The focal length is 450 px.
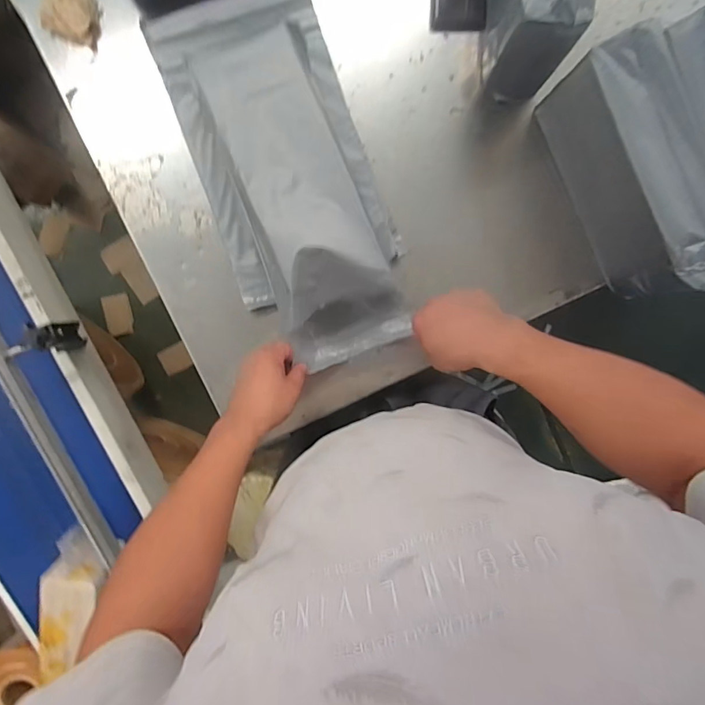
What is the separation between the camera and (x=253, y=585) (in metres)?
0.28

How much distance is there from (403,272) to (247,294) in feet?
0.74

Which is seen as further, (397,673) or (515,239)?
(515,239)

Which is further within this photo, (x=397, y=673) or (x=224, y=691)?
(x=224, y=691)

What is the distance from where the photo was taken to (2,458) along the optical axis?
2.724ft

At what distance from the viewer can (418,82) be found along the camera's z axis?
0.67 metres

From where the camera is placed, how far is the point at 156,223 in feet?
2.12

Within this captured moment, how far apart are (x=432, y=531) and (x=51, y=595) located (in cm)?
76.6

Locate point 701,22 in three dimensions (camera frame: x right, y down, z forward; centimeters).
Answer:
(40.3, -38.0, 54.6)

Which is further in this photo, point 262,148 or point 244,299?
point 244,299

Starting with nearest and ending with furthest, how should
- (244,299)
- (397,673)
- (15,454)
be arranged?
(397,673)
(244,299)
(15,454)

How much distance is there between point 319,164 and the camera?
558mm

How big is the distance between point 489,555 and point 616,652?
2.67 inches

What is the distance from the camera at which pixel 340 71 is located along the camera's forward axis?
0.66 meters

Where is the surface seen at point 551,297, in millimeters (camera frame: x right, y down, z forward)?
(299, -82, 688)

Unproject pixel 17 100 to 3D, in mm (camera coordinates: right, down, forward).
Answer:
(-1034, -774, 1400)

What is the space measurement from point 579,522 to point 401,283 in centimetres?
46.0

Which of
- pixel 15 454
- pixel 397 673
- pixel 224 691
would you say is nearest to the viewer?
pixel 397 673

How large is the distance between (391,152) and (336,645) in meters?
0.62

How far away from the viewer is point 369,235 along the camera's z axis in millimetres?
568

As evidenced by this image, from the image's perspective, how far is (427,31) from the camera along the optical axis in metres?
0.67

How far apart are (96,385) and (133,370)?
0.47 metres

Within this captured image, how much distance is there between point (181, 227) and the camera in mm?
647
